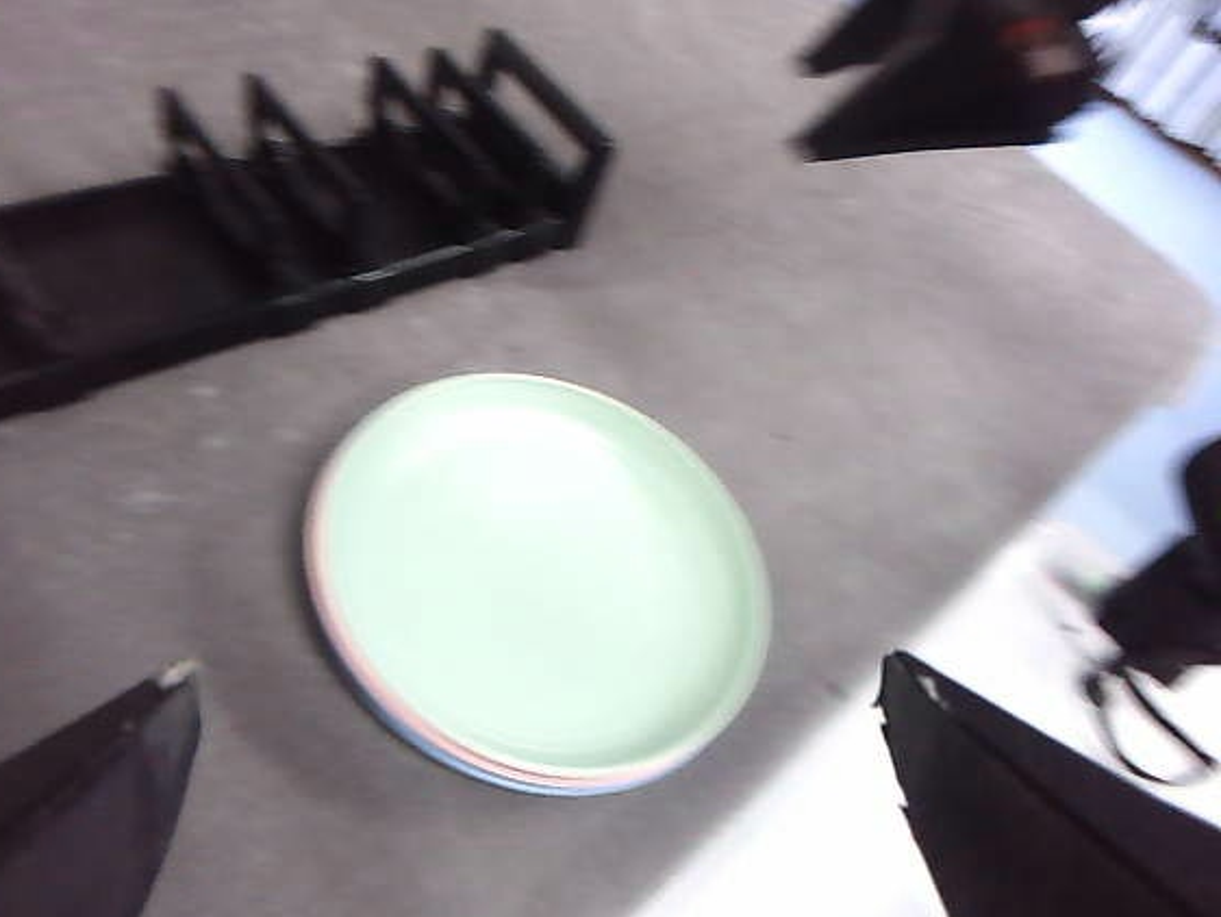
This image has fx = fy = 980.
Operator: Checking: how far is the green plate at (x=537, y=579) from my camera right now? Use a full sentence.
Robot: Looking through the camera, the green plate at (x=537, y=579) is about 47.0 cm away.
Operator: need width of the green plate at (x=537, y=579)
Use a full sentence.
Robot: To fit around the green plate at (x=537, y=579), the fingers should spread 21.6 cm.
